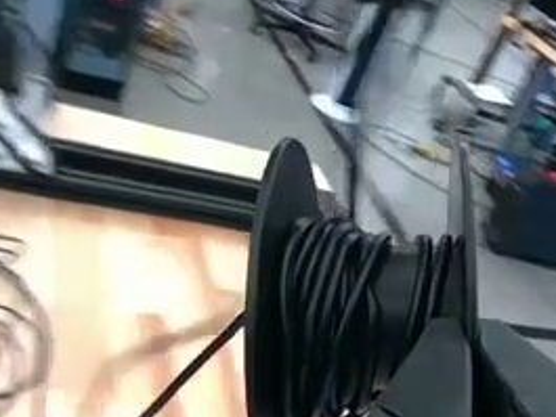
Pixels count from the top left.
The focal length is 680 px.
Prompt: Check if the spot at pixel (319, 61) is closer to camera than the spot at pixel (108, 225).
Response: No.

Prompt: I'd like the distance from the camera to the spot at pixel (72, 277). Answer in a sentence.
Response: The camera sees the spot at pixel (72, 277) at a depth of 54.2 cm.

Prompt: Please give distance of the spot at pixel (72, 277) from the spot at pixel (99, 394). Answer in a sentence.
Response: The spot at pixel (72, 277) and the spot at pixel (99, 394) sit about 11.8 cm from each other.

